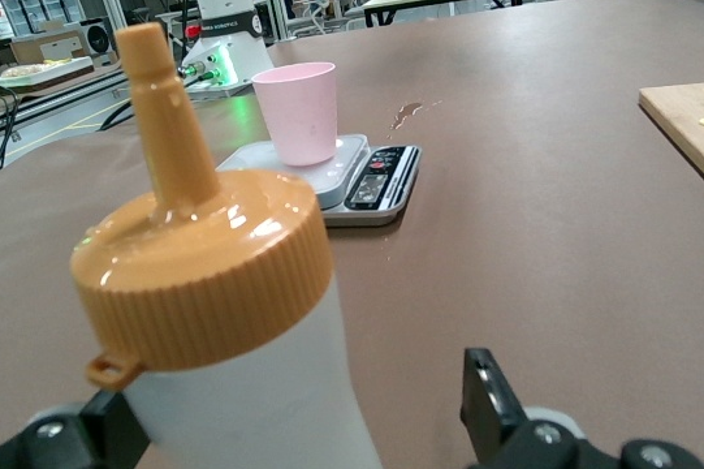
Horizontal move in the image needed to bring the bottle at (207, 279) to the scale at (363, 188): right.
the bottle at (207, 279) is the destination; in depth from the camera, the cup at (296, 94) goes closer
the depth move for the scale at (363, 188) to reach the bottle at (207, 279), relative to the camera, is closer
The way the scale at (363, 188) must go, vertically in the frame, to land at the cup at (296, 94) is up.
